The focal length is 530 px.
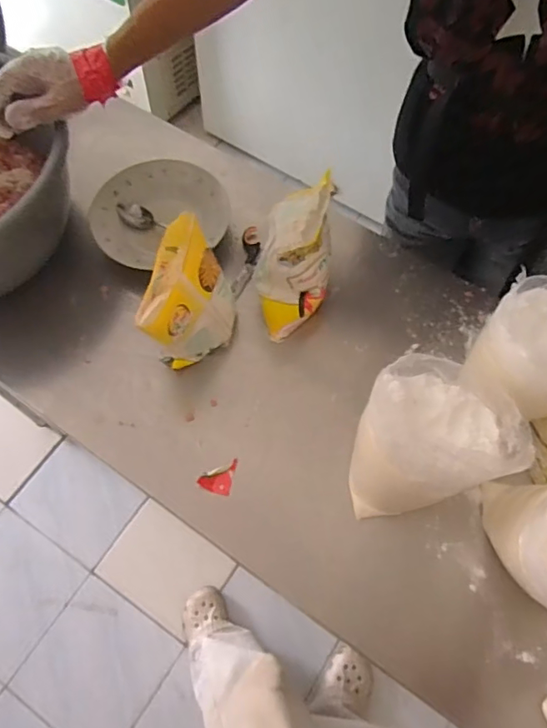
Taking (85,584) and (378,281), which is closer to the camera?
(378,281)

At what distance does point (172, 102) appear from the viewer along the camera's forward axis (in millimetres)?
1889

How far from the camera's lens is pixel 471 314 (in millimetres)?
734

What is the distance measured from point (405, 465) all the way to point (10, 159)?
27.11 inches

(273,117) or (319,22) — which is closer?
(319,22)

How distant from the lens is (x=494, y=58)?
0.583 meters

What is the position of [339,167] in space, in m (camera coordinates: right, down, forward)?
(0.218, -0.648, 1.732)

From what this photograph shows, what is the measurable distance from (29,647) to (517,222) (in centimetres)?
140.2

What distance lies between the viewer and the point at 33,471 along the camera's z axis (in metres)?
1.447

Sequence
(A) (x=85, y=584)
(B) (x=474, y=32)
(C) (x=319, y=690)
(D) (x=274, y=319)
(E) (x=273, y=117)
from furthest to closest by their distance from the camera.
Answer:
(E) (x=273, y=117), (A) (x=85, y=584), (C) (x=319, y=690), (D) (x=274, y=319), (B) (x=474, y=32)

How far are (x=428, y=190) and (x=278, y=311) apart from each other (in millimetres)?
282

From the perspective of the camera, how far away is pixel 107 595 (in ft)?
4.383

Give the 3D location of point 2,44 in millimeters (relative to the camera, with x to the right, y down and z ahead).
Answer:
(-470, -553, 912)

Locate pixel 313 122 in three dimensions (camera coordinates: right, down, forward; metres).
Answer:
(0.129, -0.773, 1.688)

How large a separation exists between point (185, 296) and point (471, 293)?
1.332 feet

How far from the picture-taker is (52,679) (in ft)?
4.123

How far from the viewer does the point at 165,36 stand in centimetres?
64.0

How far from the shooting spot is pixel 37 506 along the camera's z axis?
1.428 metres

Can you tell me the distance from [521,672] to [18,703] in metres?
1.197

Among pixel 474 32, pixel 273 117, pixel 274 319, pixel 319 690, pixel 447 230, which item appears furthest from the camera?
pixel 273 117

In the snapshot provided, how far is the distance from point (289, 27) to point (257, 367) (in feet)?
4.098

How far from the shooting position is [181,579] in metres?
1.348

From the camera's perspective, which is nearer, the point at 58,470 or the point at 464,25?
the point at 464,25
